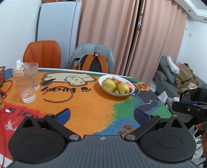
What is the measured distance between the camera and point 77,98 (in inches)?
16.41

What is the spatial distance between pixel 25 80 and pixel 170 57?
2710mm

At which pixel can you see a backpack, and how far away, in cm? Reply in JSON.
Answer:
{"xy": [93, 63], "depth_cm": 92.8}

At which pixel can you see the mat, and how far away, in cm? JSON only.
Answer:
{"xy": [90, 103], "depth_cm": 40.8}

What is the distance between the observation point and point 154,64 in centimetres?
195.9

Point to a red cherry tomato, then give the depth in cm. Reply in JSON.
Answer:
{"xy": [130, 89], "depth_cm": 50.0}

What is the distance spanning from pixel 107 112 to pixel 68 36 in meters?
1.080

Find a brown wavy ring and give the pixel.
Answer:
(58, 95)

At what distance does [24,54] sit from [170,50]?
2.837 metres

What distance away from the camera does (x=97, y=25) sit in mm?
1412

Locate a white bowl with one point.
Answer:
(127, 81)

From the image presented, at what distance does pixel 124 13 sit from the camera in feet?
4.302

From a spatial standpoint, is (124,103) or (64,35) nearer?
(124,103)

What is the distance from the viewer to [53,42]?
991 mm

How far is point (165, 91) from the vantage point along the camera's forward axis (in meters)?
1.685

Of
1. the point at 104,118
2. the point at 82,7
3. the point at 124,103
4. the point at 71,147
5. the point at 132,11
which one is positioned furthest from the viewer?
the point at 132,11

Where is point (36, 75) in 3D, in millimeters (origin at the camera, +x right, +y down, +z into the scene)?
(-303, -49, 367)

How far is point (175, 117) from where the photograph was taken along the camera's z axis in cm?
7.7

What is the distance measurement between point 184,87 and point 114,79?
1890 millimetres

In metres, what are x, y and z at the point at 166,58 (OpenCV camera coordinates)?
(1.603, -0.686, 1.952)

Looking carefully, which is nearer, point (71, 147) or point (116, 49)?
point (71, 147)

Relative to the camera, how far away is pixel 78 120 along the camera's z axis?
0.318 meters
